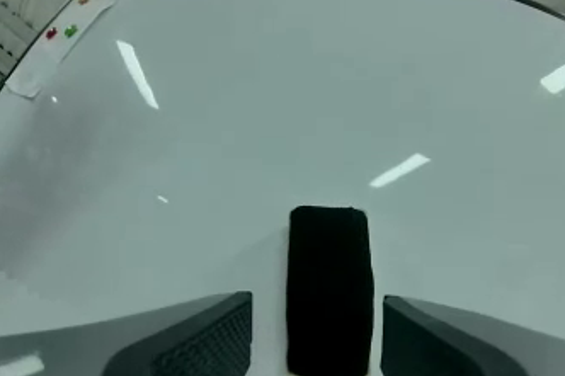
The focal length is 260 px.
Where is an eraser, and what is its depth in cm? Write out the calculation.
Pixel: (329, 291)
Endpoints: (286, 294), (373, 294)
Size in pixels = 373 - 286 = 87 px
Real size ≈ 5.6 cm
Depth = focal length · real size / size in pixels = 260 · 5.6 / 87 = 16.7 cm
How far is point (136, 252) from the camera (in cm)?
18.5
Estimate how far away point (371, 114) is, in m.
0.217
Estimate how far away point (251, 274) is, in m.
0.178
